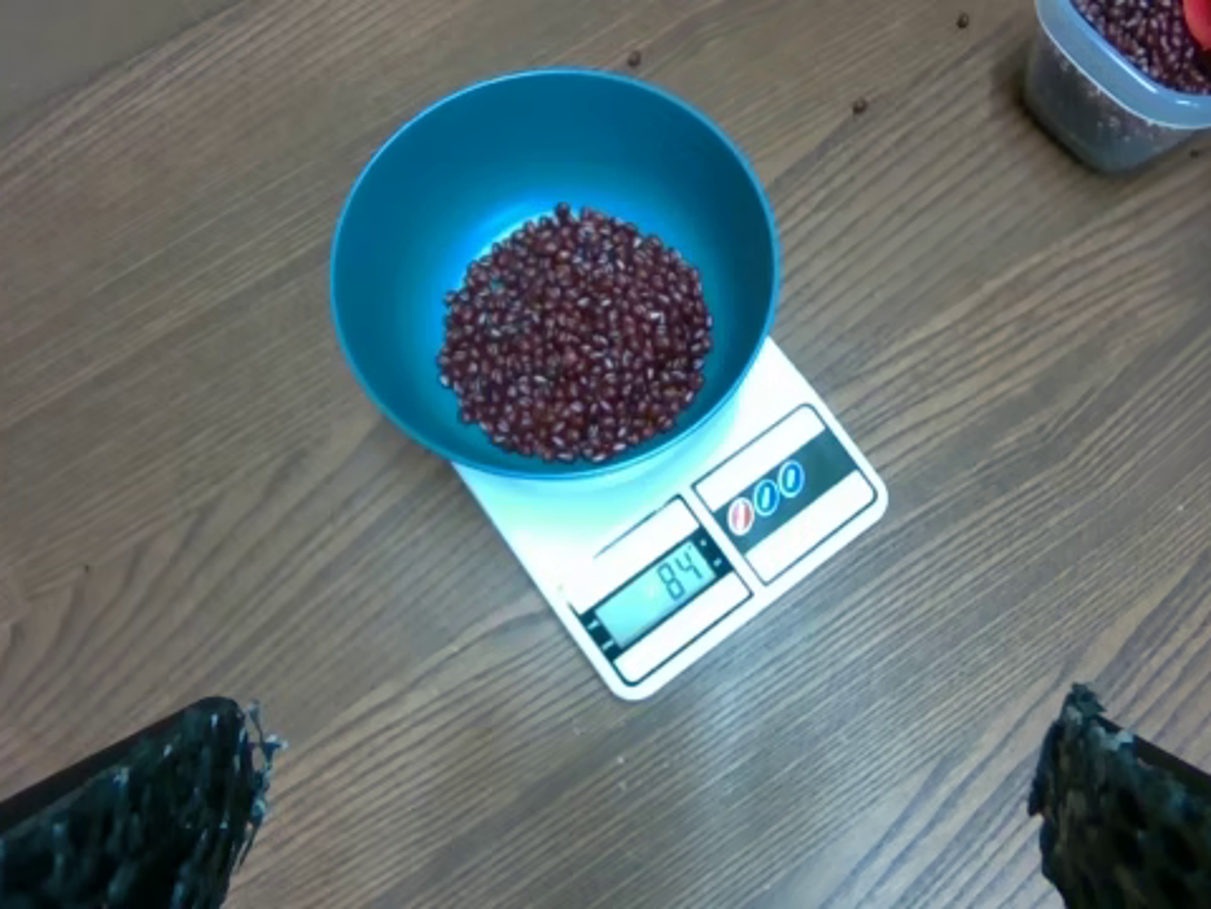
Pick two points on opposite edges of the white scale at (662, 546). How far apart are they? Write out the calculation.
Real span ≈ 15.0 cm
Opposite edges: (542, 589), (818, 399)
Apparent span = √((818 - 542)² + (589 - 399)²) = 335 px
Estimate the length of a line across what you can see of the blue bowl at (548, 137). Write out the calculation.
Real span ≈ 16.1 cm
Opposite edges: (555, 71), (555, 475)
Apparent span = 475 - 71 = 404 px
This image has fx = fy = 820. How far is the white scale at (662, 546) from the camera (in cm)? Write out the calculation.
Depth = focal length × real span / apparent span = 820 × 15.0 / 335 = 36.7 cm
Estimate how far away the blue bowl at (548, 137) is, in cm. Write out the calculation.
Depth = focal length × real span / apparent span = 820 × 16.1 / 404 = 32.7 cm
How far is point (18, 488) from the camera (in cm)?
38.4
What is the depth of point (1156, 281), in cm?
41.6
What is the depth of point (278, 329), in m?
0.41
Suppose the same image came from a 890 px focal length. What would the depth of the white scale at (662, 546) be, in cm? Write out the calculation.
Depth = focal length × real span / apparent span = 890 × 15.0 / 335 = 39.9 cm
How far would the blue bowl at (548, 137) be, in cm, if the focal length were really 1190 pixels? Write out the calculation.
Depth = focal length × real span / apparent span = 1190 × 16.1 / 404 = 47.4 cm
